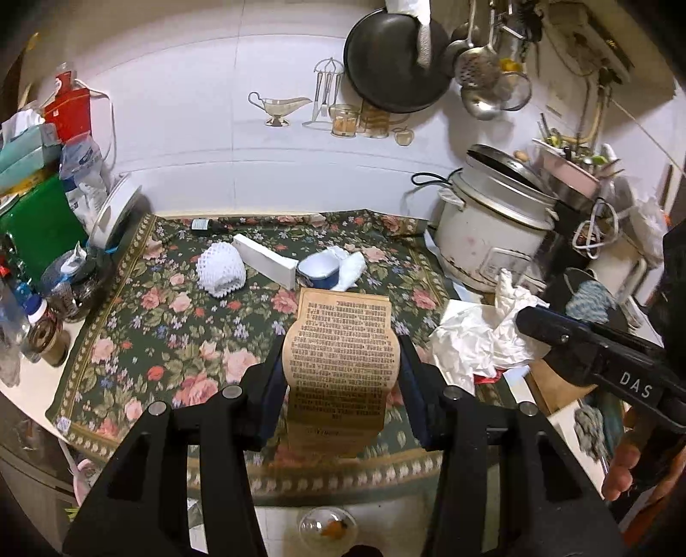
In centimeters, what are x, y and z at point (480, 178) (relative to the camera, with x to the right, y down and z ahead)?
(26.2, -18.6, 42.9)

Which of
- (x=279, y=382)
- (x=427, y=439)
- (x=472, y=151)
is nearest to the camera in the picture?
(x=427, y=439)

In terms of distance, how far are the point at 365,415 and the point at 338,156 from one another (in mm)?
553

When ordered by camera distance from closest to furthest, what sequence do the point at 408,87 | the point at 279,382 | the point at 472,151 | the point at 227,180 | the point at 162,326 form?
the point at 279,382
the point at 162,326
the point at 408,87
the point at 472,151
the point at 227,180

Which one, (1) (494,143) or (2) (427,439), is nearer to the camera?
(2) (427,439)

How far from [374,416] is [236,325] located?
347mm

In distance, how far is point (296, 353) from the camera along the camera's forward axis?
3.95 inches

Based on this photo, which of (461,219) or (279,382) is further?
(461,219)

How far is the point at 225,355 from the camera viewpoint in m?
0.346

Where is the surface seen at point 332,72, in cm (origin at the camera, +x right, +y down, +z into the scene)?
(-2.3, -41.2, 41.5)

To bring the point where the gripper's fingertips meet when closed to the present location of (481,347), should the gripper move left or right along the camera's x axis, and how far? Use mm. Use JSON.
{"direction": "right", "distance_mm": 83}

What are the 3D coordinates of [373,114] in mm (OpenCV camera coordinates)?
(64, -347, 487)

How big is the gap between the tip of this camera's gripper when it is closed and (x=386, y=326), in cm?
3.2

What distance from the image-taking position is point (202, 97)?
398 mm

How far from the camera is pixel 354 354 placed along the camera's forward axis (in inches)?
3.99

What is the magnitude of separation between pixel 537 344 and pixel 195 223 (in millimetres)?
647

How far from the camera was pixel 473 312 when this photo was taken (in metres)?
0.165

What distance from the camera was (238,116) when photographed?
44.8 cm

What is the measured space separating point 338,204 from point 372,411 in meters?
0.574

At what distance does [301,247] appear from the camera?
0.576m

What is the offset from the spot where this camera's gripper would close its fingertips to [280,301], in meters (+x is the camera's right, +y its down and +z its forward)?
(-0.109, 0.010, 0.315)

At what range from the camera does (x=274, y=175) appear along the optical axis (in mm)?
552

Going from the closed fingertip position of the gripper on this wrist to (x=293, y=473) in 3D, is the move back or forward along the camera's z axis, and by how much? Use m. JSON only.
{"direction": "forward", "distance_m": 0.106}

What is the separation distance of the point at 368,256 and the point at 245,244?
0.268m

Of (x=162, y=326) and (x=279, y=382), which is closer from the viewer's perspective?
(x=279, y=382)

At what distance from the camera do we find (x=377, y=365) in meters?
0.101

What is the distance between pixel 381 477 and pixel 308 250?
1.512 feet
